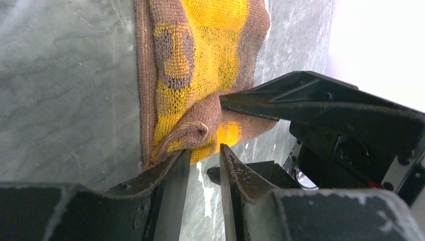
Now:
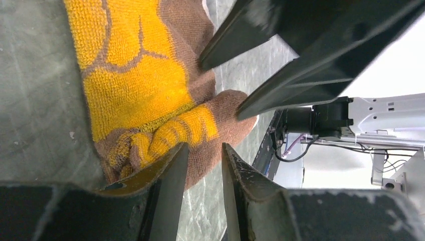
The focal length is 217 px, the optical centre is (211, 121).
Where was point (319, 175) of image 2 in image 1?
hidden
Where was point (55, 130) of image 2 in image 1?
[129, 160]
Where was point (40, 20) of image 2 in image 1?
[134, 71]
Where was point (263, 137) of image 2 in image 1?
[286, 158]
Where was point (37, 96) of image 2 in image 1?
[122, 133]
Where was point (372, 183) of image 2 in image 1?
hidden
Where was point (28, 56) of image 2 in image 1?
[122, 102]
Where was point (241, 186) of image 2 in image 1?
on the gripper
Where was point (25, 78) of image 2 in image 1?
[117, 119]
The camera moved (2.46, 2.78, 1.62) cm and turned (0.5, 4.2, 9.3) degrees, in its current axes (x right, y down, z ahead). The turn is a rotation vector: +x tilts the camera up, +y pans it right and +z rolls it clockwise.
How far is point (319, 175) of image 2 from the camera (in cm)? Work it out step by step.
In image 1: hidden, so can't triangulate
Estimated depth ~ 107.8 cm
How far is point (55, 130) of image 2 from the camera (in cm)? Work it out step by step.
In image 1: (129, 160)
Lens distortion: small
With the camera's turn undone = (129, 160) rotated by (-0.5, -4.2, -9.3) degrees = (118, 178)
Disparity in x = 118 - 55 = 63 px
Pixels from centre = 118 - 211 = -93 px
Depth = (focal length * move right - pixels from centre * move ahead) / disparity = (217 * 2.46 - (-93) * 1.62) / 63 = (533.82 - (-150.66)) / 63 = 684.48 / 63 = 10.9 cm
